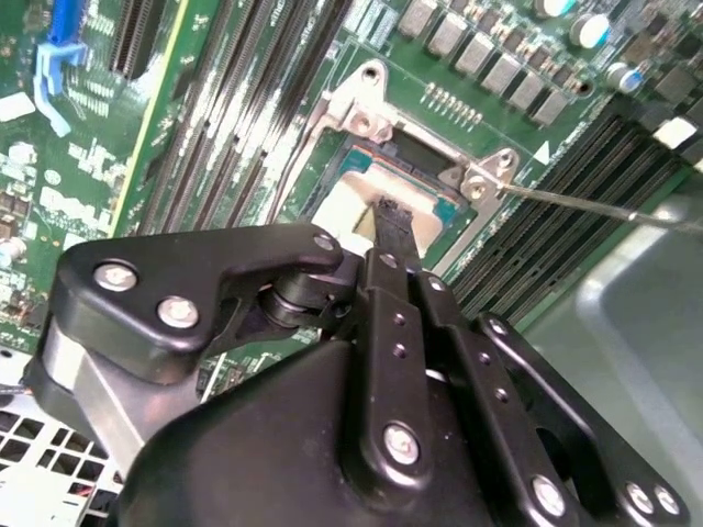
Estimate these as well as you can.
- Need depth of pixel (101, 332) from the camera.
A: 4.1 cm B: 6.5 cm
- B
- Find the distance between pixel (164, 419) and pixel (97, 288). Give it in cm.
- 2.2 cm
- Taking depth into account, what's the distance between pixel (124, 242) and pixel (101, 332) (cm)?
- 2.0 cm
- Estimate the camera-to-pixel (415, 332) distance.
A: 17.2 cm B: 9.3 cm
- B
